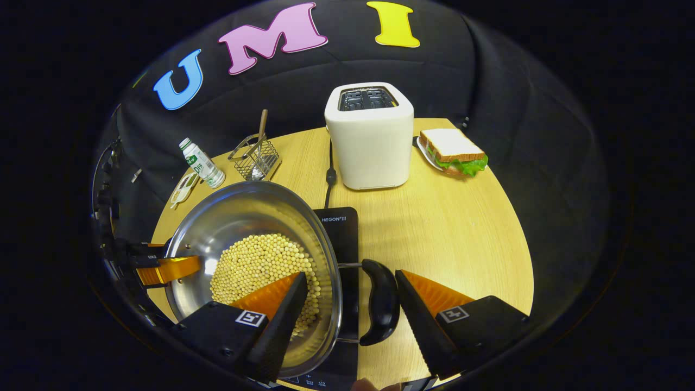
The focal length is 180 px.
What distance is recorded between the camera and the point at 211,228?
0.688 ft

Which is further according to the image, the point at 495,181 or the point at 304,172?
the point at 304,172

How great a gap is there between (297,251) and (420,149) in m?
0.342

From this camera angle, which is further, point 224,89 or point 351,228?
point 224,89

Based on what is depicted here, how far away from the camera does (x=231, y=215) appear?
0.710ft

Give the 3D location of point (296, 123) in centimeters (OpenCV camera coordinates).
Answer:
(-21.0, -35.4, 62.1)

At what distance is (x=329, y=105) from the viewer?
22.0cm

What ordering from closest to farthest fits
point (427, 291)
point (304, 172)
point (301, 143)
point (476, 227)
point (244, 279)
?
1. point (427, 291)
2. point (244, 279)
3. point (476, 227)
4. point (304, 172)
5. point (301, 143)

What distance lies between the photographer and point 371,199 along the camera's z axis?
0.307 meters

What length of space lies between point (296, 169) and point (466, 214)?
0.391 meters

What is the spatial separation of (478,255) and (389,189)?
0.203 meters

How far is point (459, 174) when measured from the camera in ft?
0.891

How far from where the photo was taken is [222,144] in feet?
2.043

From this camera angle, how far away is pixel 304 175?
397 millimetres

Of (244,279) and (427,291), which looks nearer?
(427,291)

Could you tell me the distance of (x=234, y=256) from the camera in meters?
0.213

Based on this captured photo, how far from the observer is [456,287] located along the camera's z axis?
178 millimetres

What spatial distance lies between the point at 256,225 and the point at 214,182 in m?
0.376

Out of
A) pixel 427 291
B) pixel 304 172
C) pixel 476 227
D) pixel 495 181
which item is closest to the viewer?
pixel 427 291

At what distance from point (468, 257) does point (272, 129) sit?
78.2 centimetres

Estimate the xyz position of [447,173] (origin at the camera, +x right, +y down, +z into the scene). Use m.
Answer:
(0.185, -0.056, 0.285)

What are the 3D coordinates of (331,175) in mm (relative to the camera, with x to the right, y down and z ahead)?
(-33, -56, 339)

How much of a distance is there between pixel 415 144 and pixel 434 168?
0.088m
